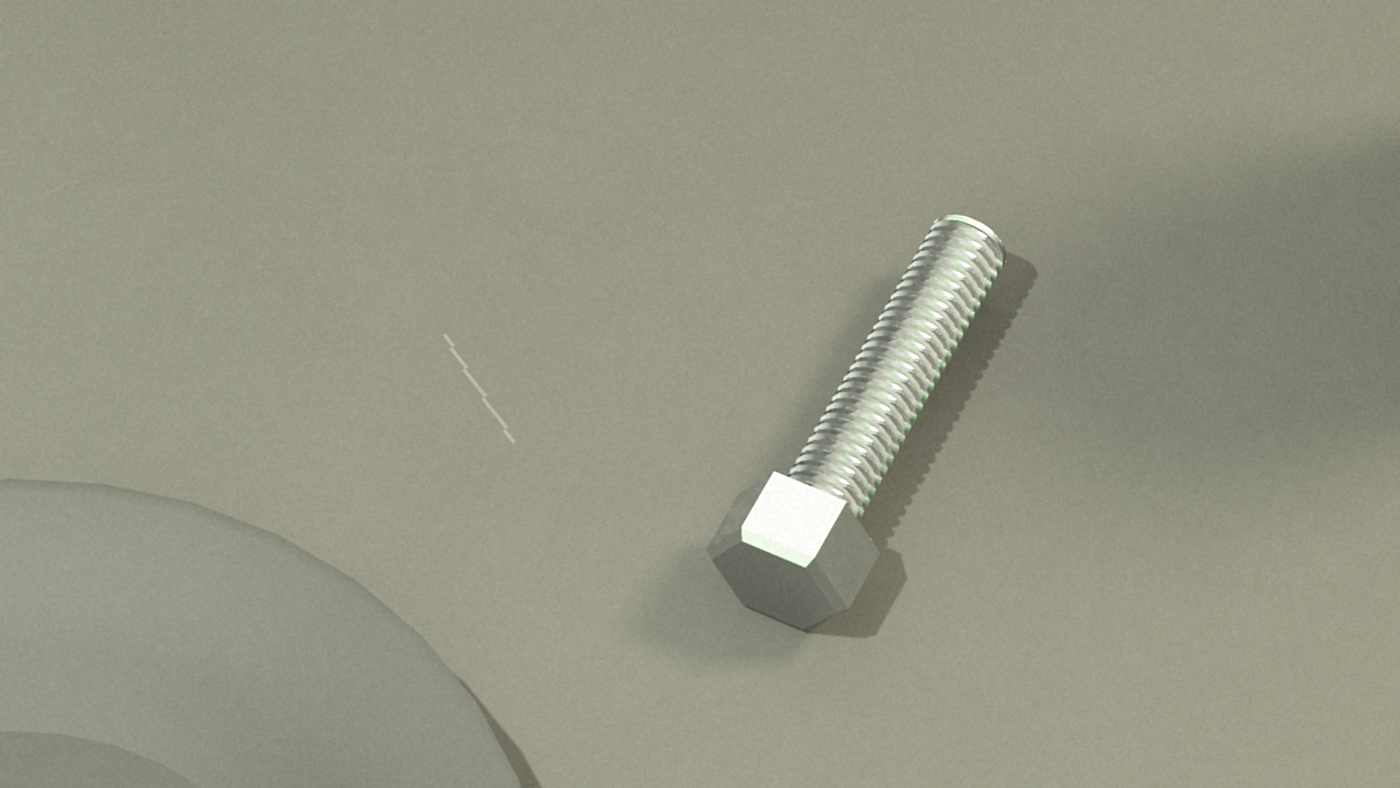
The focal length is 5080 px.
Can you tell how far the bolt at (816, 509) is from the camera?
About 0.916 meters
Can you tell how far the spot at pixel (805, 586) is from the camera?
About 0.917 meters
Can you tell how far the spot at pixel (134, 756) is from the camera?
About 0.912 meters
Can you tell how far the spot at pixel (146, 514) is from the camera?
About 0.920 meters
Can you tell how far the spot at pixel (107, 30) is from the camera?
About 1.009 meters
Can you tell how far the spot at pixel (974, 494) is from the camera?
About 0.948 meters
